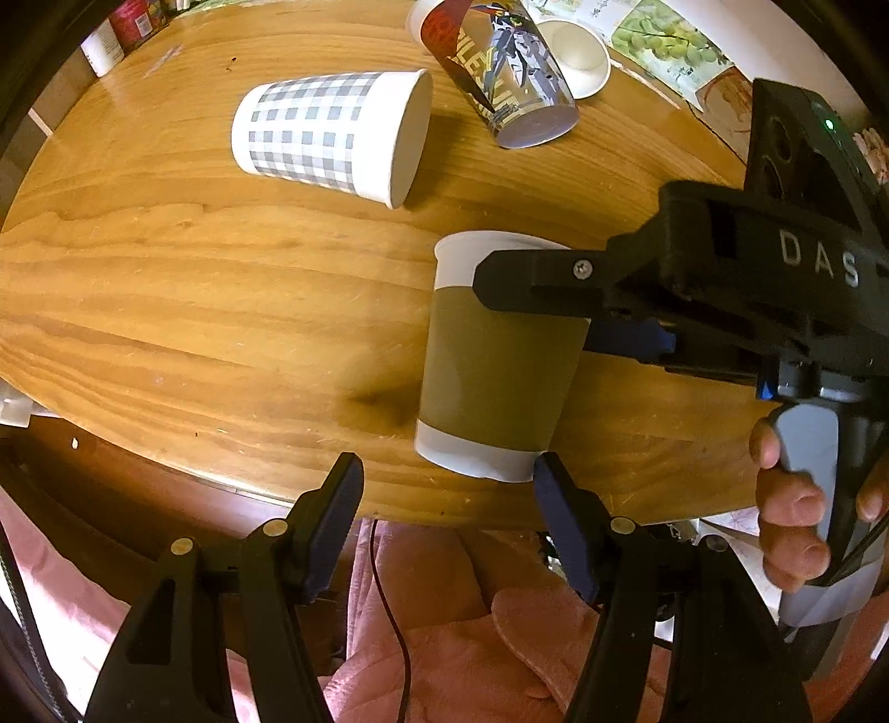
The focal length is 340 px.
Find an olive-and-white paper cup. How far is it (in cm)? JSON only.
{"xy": [495, 362], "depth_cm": 10.7}
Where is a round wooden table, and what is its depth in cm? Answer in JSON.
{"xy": [195, 290], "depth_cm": 13.9}
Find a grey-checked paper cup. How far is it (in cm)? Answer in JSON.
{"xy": [334, 134], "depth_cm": 10.4}
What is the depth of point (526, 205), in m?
0.179
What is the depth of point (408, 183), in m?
0.155
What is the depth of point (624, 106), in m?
0.215
